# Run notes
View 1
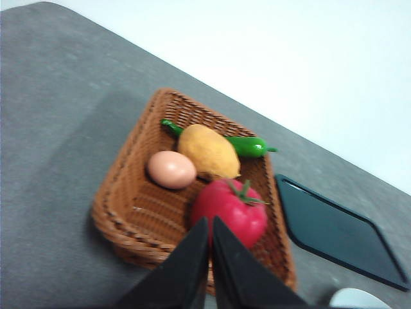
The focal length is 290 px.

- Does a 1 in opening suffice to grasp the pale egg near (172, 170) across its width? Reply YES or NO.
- NO
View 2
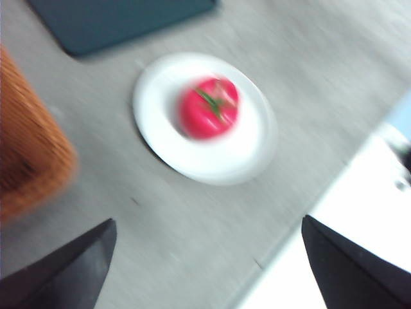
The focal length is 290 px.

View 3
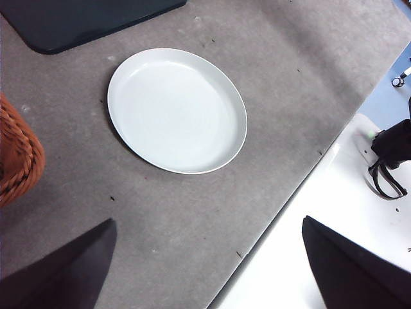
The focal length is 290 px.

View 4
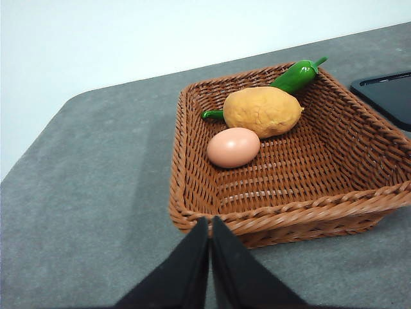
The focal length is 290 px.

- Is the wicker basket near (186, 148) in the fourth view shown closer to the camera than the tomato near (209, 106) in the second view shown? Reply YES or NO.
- YES
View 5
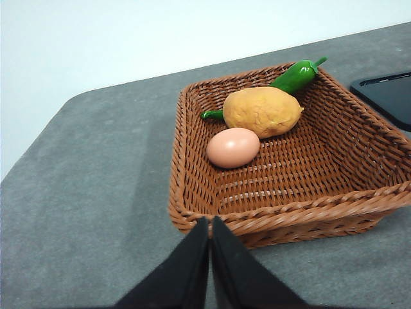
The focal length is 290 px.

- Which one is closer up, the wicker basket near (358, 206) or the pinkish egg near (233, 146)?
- the wicker basket
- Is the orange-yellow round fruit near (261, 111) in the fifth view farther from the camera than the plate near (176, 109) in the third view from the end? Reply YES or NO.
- NO
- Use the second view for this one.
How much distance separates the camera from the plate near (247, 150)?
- 15.5 in
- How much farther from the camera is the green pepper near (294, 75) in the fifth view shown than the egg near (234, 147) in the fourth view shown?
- 2.8 in
